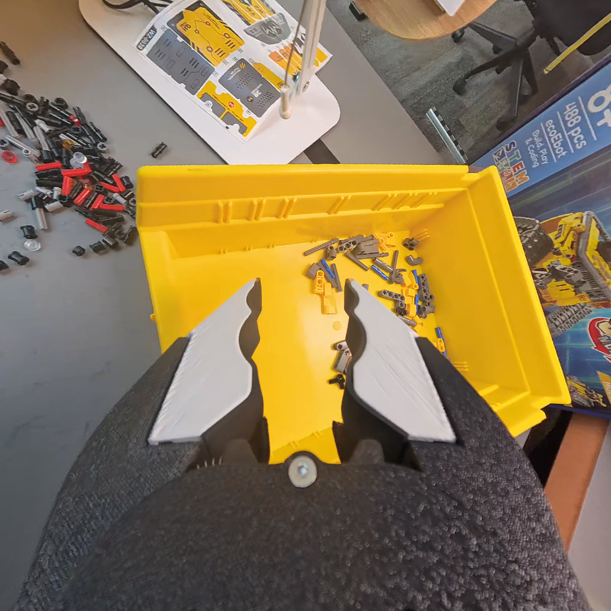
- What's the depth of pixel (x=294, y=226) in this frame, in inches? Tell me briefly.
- Pixel (x=294, y=226) is at a depth of 8.9 in.
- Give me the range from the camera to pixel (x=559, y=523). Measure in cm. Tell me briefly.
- Pixel (x=559, y=523) is at a depth of 25.1 cm.
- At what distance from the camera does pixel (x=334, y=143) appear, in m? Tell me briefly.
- The camera sees pixel (x=334, y=143) at a depth of 0.303 m.
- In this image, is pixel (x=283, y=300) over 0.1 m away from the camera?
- Yes.
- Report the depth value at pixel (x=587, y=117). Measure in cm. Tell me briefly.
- Pixel (x=587, y=117) appears at a camera distance of 21.9 cm.
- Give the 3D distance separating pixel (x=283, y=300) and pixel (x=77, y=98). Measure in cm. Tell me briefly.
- The Euclidean distance from pixel (x=283, y=300) to pixel (x=77, y=98) measures 24.7 cm.
